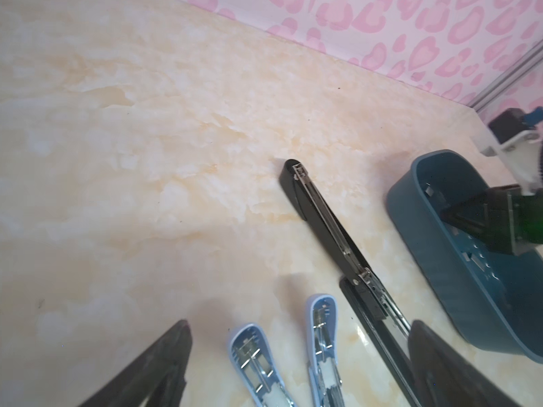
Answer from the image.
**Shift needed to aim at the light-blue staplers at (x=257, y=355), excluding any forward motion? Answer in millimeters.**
29 to the left, 86 down

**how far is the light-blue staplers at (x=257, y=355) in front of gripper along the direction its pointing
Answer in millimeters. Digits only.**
44

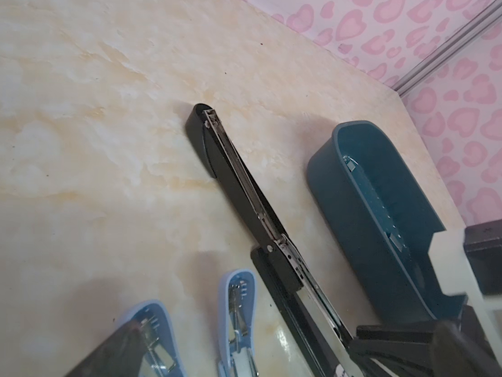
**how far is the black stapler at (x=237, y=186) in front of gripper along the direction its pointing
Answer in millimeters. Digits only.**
178

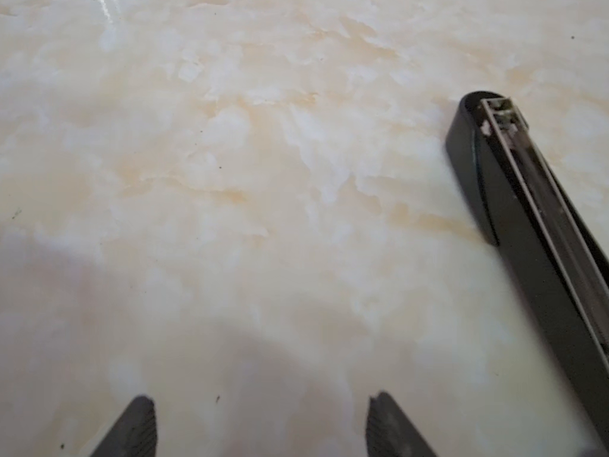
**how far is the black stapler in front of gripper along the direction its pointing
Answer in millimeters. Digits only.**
51

